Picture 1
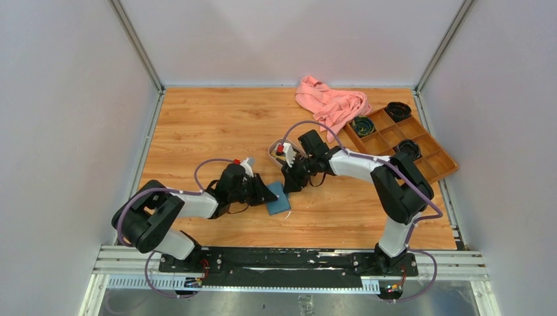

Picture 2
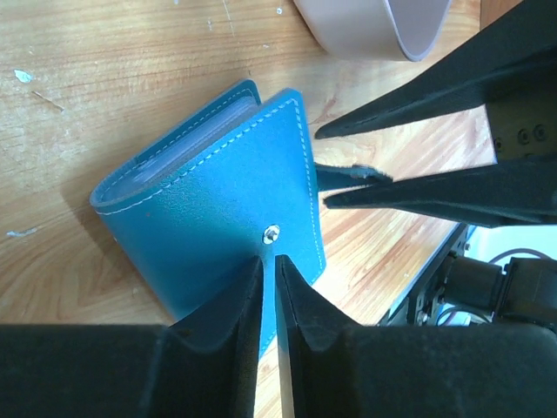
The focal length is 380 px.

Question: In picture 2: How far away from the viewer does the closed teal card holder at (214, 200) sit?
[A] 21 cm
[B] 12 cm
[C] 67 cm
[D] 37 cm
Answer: B

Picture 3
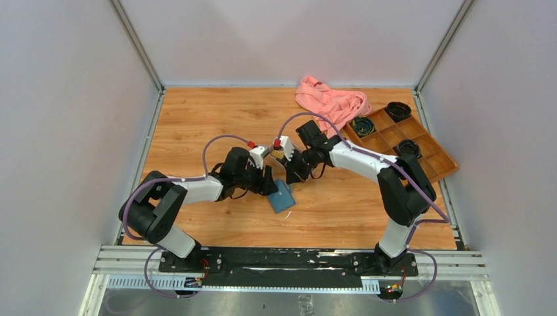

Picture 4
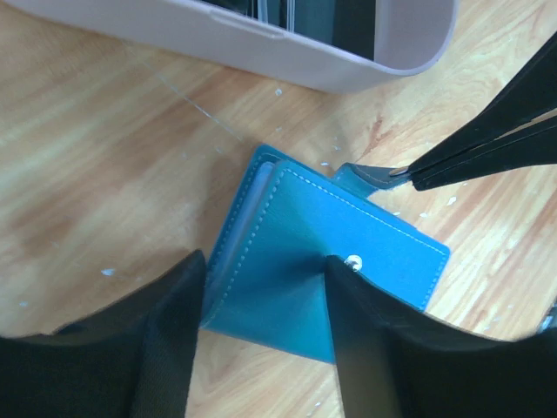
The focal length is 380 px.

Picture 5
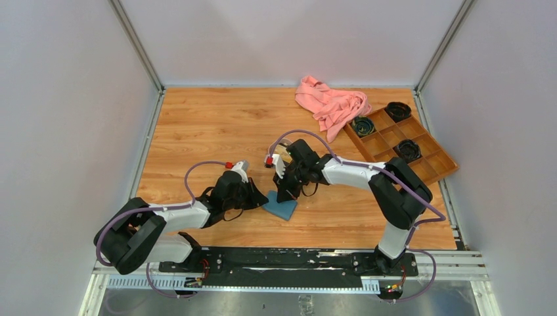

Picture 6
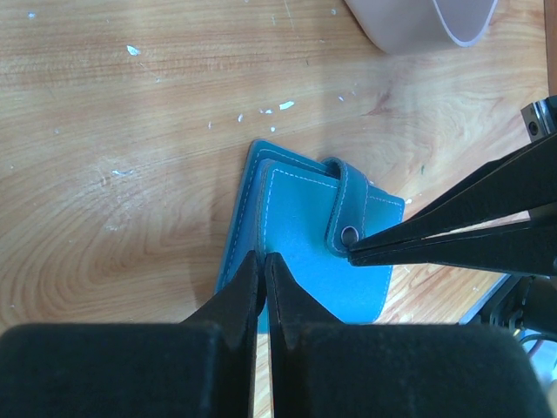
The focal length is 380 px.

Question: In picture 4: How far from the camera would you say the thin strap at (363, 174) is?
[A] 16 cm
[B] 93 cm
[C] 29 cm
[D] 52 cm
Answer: A

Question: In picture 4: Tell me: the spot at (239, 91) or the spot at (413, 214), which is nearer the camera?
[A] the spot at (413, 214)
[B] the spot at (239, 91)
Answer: B

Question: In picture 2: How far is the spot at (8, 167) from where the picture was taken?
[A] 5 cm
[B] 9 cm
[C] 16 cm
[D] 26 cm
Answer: B

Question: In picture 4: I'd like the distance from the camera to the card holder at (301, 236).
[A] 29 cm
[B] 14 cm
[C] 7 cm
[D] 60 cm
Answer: B

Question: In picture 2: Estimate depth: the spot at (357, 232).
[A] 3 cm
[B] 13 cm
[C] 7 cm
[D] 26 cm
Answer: D

